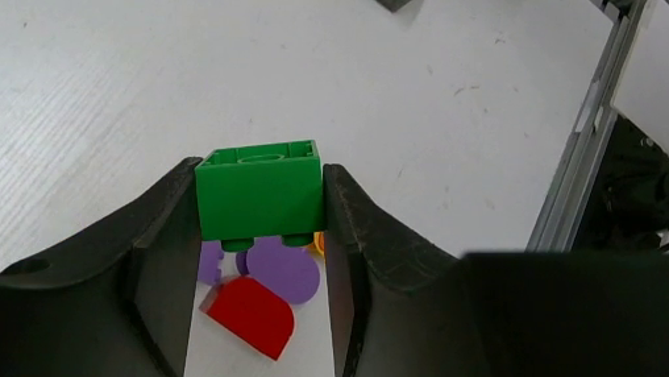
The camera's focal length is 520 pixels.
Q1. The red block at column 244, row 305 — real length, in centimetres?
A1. 6.5 centimetres

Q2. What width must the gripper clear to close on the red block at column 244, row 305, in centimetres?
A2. 3.8 centimetres

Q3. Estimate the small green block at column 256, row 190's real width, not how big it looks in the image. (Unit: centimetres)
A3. 3.1 centimetres

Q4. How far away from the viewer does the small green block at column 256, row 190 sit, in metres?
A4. 0.130 metres

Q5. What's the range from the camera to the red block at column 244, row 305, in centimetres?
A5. 37.5 centimetres

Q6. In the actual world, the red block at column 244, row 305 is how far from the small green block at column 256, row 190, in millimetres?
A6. 274 millimetres

